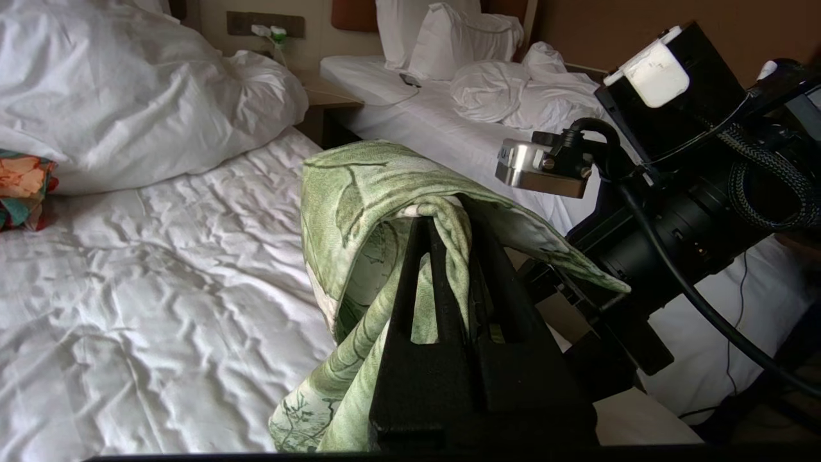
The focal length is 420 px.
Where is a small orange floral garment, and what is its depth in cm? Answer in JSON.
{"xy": [27, 181], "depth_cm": 66.0}
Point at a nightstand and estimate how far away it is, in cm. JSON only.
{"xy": [329, 98], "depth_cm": 172.8}
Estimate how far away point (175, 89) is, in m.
0.85
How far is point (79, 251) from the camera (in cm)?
66.6
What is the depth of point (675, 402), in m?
1.07
